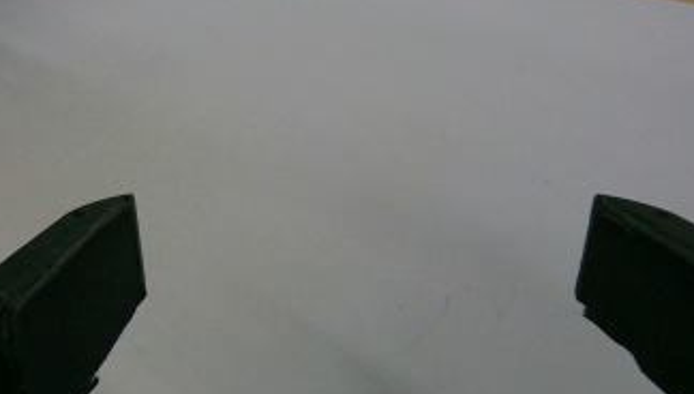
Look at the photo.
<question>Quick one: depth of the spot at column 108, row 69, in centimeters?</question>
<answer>26.2cm</answer>
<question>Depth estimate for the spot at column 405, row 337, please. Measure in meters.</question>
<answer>0.159m</answer>
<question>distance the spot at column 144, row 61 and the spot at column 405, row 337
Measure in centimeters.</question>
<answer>22.0cm</answer>
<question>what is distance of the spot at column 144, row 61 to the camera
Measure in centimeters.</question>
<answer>26.9cm</answer>
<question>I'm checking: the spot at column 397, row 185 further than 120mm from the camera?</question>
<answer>yes</answer>
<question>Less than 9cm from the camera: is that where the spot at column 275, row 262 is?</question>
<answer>no</answer>
